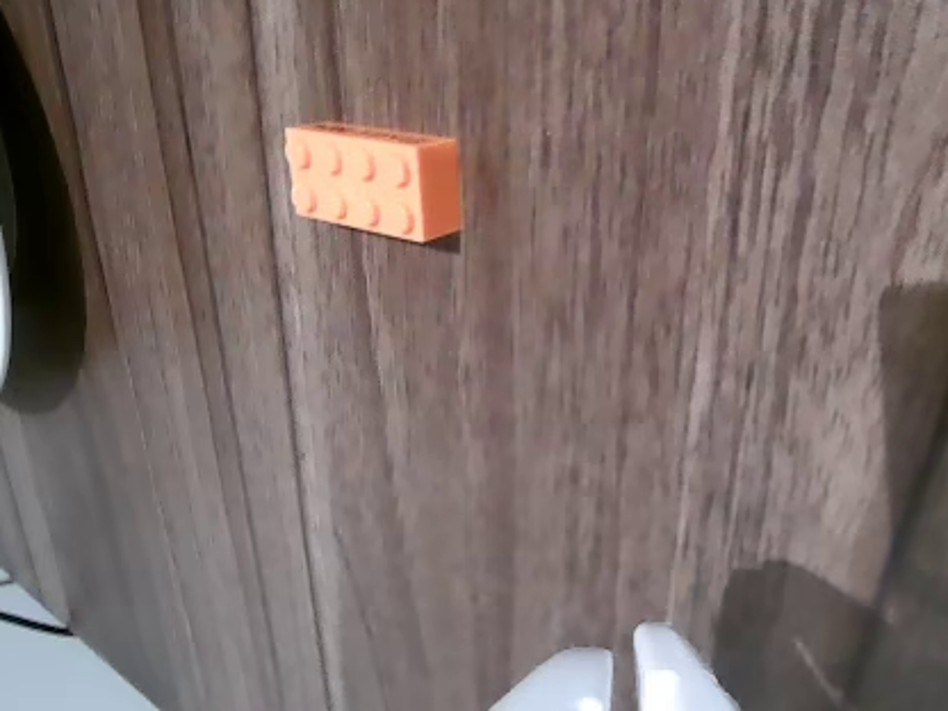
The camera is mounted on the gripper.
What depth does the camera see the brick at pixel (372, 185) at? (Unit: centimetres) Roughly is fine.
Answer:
14cm
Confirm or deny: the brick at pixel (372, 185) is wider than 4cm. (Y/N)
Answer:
N
